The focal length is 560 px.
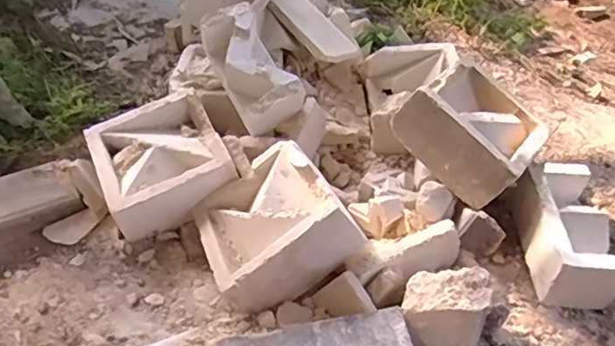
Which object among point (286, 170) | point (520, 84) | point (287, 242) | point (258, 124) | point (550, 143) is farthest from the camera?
point (520, 84)

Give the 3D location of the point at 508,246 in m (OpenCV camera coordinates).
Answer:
(0.327, 0.120, 0.913)

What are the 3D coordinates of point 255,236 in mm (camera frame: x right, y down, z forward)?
(-76, 93, 821)

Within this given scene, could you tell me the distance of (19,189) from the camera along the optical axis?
918 mm

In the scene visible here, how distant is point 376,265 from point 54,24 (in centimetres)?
109.3

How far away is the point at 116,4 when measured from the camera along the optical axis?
1.50 meters

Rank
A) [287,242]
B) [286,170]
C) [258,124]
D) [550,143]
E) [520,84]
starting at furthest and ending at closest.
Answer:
[520,84]
[550,143]
[258,124]
[286,170]
[287,242]

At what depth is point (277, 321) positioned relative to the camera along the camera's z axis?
0.77 metres

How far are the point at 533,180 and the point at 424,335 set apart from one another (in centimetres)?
30.8

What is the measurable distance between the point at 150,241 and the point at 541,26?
1504mm

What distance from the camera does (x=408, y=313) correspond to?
74.0 centimetres

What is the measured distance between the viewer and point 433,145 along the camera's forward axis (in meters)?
0.87

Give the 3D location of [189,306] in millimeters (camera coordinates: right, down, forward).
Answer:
(-170, 192, 810)

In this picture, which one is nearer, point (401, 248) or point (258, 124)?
point (401, 248)

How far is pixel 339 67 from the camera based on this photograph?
3.870ft

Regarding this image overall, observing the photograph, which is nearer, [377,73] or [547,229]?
[547,229]

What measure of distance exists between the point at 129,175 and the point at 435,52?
628 mm

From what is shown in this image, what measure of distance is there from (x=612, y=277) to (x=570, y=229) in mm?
122

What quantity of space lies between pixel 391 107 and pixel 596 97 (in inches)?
23.99

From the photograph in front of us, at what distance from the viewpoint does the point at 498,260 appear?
884 mm

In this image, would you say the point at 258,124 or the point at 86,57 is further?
the point at 86,57

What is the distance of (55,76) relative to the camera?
1.09m

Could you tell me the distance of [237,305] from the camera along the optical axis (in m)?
0.77
